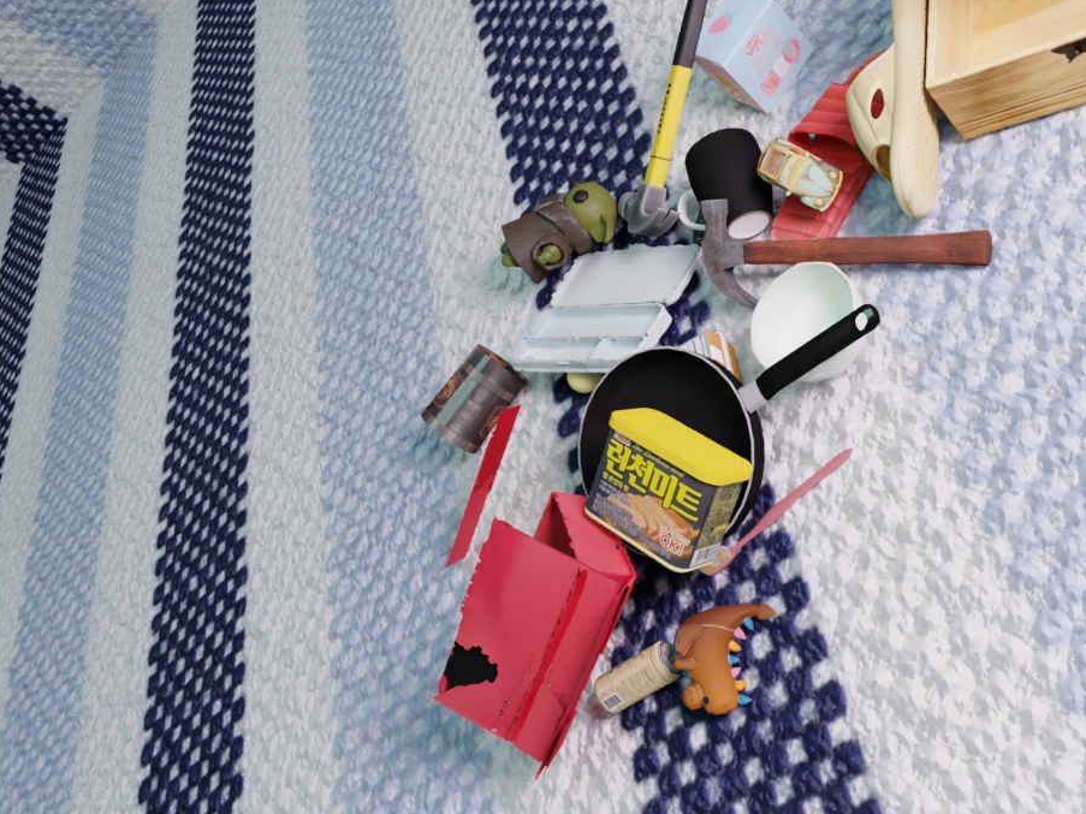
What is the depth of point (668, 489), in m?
0.970
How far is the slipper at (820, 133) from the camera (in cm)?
114.1
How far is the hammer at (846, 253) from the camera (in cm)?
107.4
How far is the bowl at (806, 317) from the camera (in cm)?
104.9
